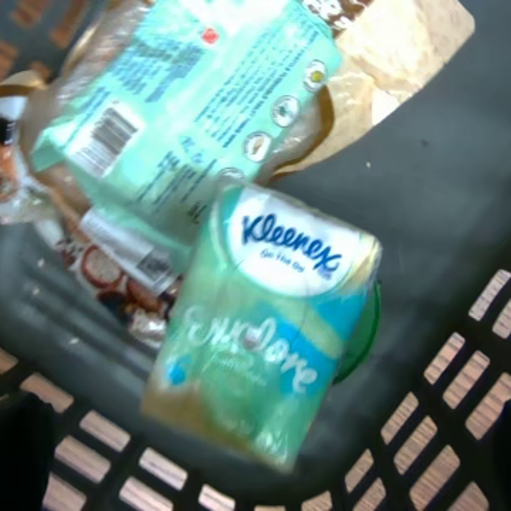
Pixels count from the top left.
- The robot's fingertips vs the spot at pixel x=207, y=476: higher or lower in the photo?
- The robot's fingertips are higher in the photo.
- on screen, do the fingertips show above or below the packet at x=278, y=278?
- In the photo, the fingertips are below the packet at x=278, y=278.
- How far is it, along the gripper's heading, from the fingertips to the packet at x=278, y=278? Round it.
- 4 centimeters.
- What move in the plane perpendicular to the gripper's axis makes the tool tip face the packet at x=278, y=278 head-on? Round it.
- 0 centimeters right, then 1 centimeter up.
